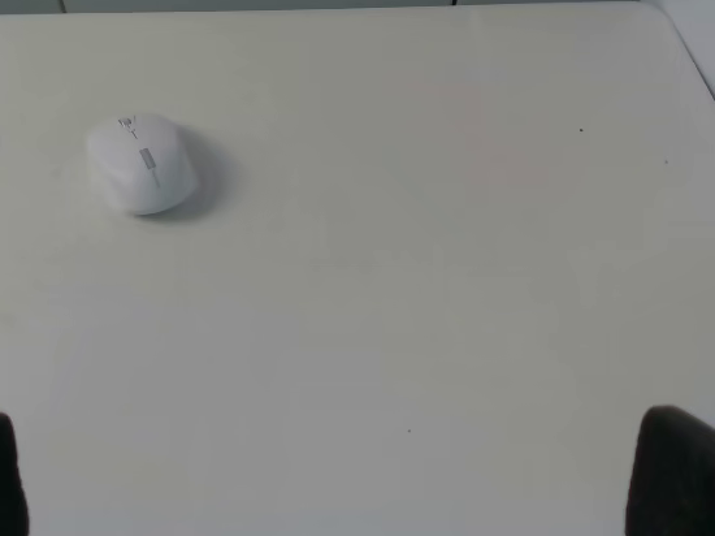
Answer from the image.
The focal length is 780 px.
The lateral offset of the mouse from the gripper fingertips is four inches left.
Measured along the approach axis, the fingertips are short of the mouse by fourteen inches.
